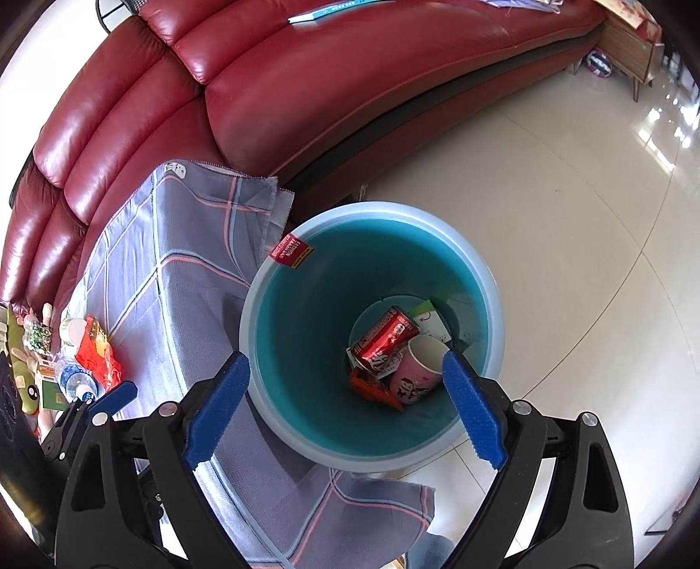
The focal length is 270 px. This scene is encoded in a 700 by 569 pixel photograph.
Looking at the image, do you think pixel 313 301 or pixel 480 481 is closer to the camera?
pixel 313 301

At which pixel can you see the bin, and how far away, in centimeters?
(271,350), 26.9 centimeters

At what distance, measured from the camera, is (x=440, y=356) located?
1.096ft

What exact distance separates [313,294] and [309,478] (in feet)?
0.707

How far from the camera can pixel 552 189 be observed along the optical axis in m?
0.568

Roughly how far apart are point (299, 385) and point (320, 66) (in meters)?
0.540

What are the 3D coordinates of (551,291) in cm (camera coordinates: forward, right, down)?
(51.5, 49.8, 2.3)

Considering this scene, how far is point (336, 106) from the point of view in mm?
393

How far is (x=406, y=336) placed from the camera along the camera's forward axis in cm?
35.1

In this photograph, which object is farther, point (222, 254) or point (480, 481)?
point (480, 481)

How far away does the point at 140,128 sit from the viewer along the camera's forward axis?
1.934 feet

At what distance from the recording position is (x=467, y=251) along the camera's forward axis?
0.196 m

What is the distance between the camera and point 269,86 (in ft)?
1.364

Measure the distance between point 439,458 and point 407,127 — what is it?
757mm

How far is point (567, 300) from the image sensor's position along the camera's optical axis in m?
0.493

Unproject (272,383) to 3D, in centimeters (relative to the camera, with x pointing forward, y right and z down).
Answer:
(24.5, -7.3, 9.9)

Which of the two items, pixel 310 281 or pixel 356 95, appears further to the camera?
pixel 356 95

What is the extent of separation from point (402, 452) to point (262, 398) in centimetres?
13.0
